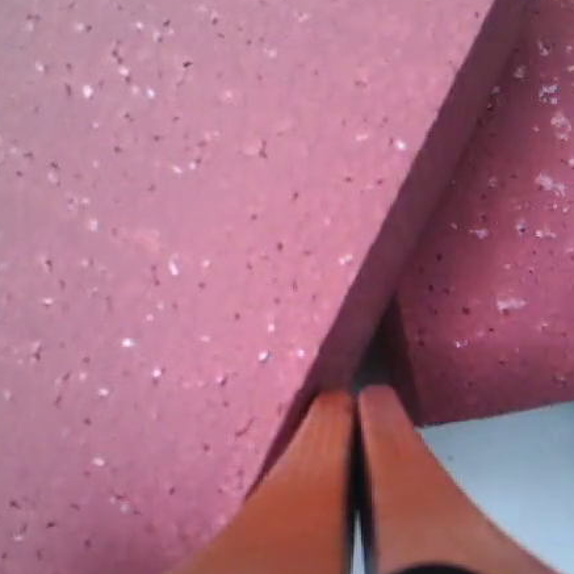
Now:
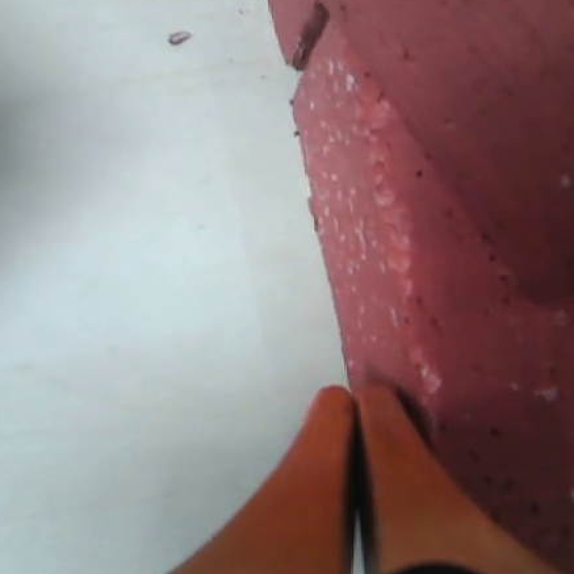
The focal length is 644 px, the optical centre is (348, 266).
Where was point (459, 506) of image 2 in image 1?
on the gripper
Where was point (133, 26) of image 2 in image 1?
out of view
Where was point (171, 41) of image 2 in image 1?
out of view
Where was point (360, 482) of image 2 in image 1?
on the gripper
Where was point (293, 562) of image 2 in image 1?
on the gripper
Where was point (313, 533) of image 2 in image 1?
on the gripper
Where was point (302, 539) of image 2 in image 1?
on the gripper
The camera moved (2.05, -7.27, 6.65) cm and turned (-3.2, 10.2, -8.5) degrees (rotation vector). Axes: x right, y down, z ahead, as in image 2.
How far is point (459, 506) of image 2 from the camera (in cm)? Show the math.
In image 1: it moves with the camera, so can't triangulate
Depth ≈ 7.8 cm
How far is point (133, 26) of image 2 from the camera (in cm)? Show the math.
In image 1: out of view, so can't triangulate
Depth ≈ 14.9 cm
